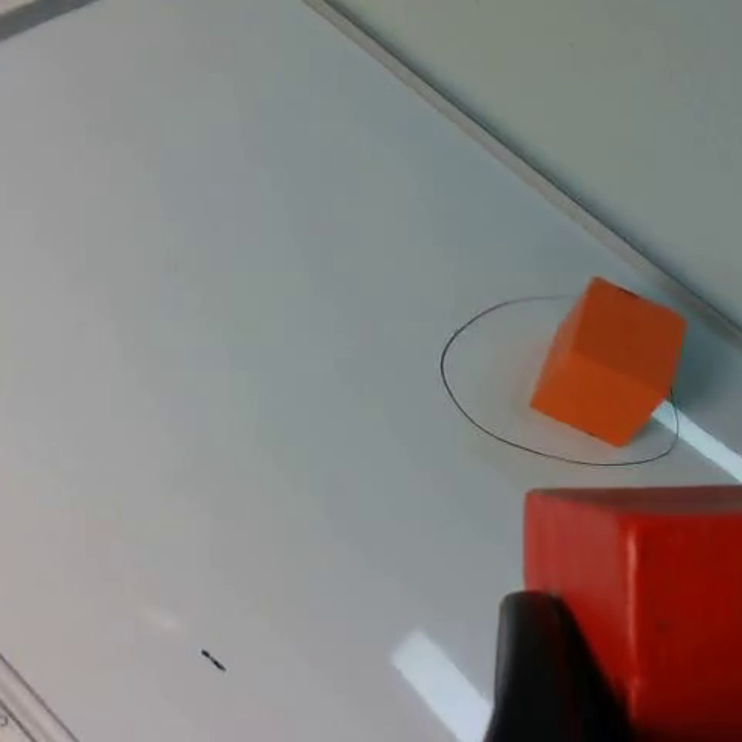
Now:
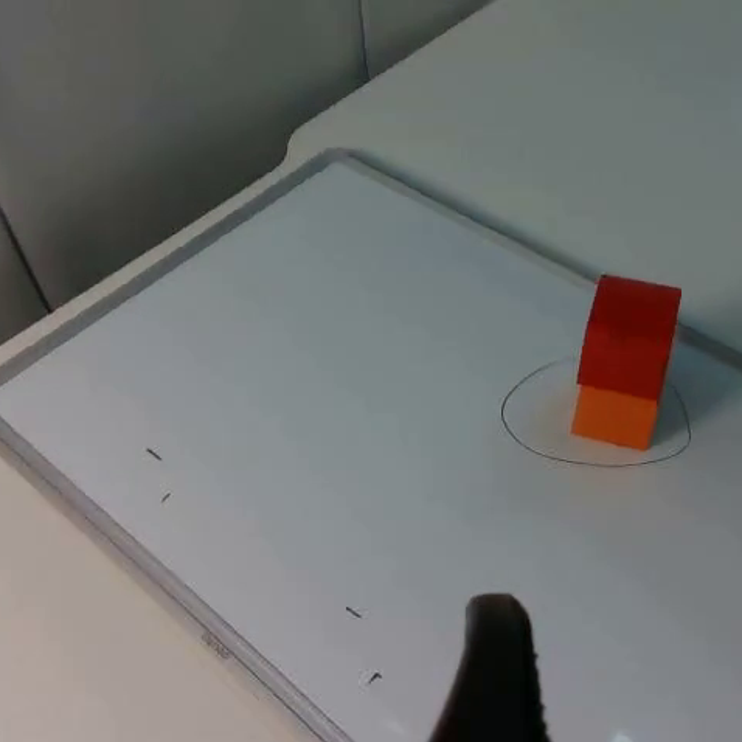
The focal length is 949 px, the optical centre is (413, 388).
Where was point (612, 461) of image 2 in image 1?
[579, 456]
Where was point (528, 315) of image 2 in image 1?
[477, 228]
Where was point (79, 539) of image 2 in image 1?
out of view
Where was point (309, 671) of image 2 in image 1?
out of view
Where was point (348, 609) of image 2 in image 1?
[203, 655]
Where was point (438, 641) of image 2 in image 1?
[335, 711]
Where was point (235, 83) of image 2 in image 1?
out of view
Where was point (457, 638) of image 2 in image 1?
[362, 708]
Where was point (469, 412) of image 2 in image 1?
[393, 358]
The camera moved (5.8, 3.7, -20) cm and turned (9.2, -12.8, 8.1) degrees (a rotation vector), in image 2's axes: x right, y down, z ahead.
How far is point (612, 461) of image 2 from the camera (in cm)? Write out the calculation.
Match in image 1: (579, 456)
Lens distortion: small
Without the rotation = (579, 456) rotated by (-9.2, 12.8, -8.1) degrees = (838, 580)
Parallax in x = 838 - 612 = 226 px
Pixels from centre = 838 - 413 = 425 px
Depth = (focal length × move right - pixels from centre × move ahead) / parallax = (949 × 5.8 - 425 × (-20)) / 226 = (5504.2 - (-8500)) / 226 = 14004.2 / 226 = 62.0 cm
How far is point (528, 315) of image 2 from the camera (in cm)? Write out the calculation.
Match in image 1: (477, 228)
Lens distortion: small
Without the rotation = (477, 228) rotated by (-9.2, 12.8, -8.1) degrees = (681, 356)
Parallax in x = 681 - 528 = 153 px
Pixels from centre = 681 - 413 = 268 px
Depth = (focal length × move right - pixels from centre × move ahead) / parallax = (949 × 5.8 - 268 × (-20)) / 153 = (5504.2 - (-5360)) / 153 = 10864.2 / 153 = 71.0 cm
